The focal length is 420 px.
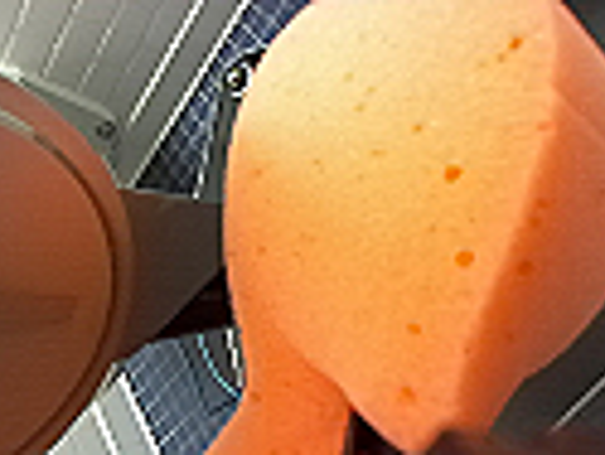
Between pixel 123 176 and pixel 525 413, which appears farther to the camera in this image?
pixel 123 176

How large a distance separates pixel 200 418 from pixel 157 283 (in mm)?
990

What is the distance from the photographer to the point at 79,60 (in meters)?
1.04

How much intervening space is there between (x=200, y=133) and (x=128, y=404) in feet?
2.64

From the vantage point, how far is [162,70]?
44.87 inches

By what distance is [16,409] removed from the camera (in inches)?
4.85

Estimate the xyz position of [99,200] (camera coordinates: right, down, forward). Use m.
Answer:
(-0.060, -0.008, 0.127)

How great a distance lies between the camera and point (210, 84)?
1094 mm

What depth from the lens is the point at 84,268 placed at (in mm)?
127

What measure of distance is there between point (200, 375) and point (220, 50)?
822 mm

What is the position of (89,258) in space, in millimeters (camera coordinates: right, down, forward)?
(-63, 9, 127)

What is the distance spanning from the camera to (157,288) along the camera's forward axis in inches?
7.75

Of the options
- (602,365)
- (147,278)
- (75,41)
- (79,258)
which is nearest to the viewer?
(79,258)

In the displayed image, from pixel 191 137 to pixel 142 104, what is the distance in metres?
0.17

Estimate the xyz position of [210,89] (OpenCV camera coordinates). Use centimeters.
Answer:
(-23.4, -35.3, 109.1)

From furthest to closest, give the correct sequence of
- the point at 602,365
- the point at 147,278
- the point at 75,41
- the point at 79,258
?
the point at 75,41 > the point at 602,365 > the point at 147,278 > the point at 79,258

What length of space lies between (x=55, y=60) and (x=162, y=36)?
263mm

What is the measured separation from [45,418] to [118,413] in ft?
4.11

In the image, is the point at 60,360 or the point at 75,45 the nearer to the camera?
the point at 60,360

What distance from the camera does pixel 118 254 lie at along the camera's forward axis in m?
0.14

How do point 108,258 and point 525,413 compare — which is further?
point 525,413

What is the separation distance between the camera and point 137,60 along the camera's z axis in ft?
3.67

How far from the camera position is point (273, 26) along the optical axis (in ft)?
3.21
